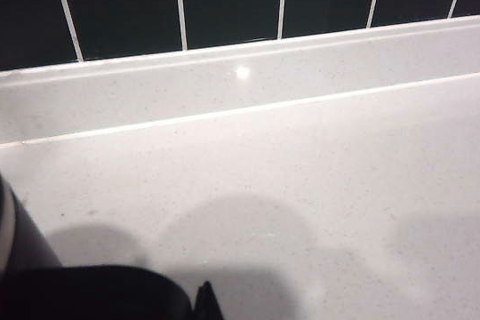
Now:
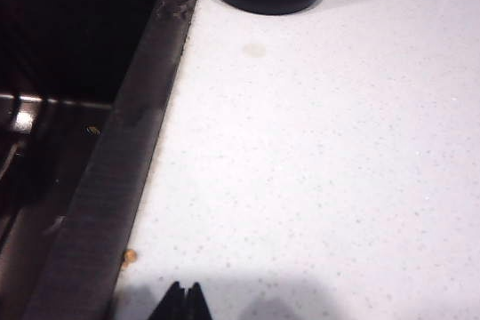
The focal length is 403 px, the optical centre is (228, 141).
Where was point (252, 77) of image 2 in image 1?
out of view
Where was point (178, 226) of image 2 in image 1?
out of view
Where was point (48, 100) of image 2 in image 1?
out of view
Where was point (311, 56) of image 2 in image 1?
out of view
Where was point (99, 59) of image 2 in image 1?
out of view
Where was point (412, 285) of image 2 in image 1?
out of view
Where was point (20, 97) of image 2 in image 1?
out of view
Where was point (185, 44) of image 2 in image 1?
out of view
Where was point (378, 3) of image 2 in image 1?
out of view
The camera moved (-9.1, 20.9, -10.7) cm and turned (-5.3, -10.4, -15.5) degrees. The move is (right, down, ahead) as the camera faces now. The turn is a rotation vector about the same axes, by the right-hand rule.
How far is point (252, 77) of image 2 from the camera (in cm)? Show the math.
Match in image 1: out of view, so can't triangulate
Estimated depth ~ 21.8 cm
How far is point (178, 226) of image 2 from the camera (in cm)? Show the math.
Match in image 1: out of view, so can't triangulate
Estimated depth ~ 15.1 cm
